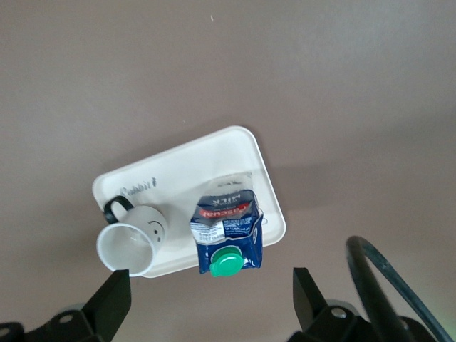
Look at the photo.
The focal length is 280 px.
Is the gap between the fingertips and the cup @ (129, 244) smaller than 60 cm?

Yes

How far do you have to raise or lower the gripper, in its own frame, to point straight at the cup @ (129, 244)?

10.1 cm down

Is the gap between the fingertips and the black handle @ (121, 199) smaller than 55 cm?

Yes

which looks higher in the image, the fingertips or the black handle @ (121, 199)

The black handle @ (121, 199)

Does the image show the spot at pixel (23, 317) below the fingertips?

Yes

